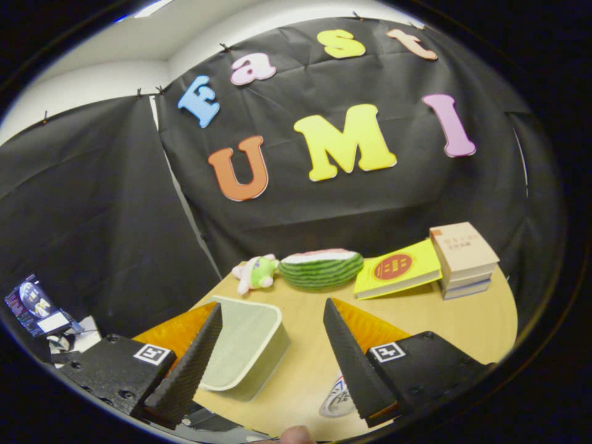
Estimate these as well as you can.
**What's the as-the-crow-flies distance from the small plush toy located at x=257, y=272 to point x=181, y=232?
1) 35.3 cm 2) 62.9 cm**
2)

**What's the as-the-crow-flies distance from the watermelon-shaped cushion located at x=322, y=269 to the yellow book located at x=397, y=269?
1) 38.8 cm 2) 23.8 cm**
2)

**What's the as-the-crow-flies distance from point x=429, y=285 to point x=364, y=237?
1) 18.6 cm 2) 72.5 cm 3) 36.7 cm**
3)

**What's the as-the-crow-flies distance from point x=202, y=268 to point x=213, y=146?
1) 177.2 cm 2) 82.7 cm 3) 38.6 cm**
2)

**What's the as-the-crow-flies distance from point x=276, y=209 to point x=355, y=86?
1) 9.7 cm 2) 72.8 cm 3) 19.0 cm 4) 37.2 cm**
2)

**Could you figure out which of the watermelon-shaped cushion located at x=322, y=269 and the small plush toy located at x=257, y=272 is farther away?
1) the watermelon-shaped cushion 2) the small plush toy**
2)

